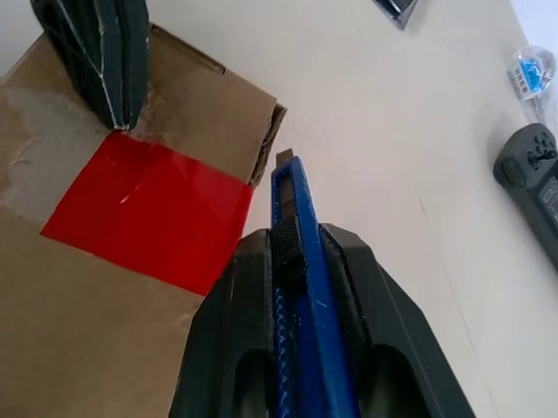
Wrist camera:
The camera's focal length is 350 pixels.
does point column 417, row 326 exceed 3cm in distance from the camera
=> Yes.
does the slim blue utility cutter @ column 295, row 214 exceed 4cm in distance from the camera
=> Yes.
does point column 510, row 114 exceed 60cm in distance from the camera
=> No.
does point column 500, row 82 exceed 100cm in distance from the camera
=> No.
